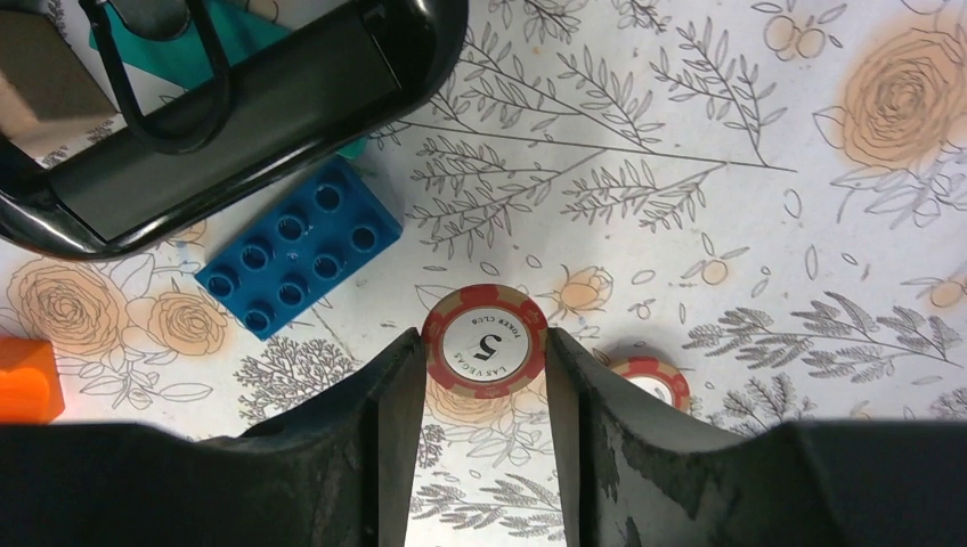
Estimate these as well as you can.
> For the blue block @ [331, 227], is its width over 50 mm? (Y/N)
N
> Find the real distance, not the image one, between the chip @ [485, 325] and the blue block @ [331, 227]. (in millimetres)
Approx. 58 mm
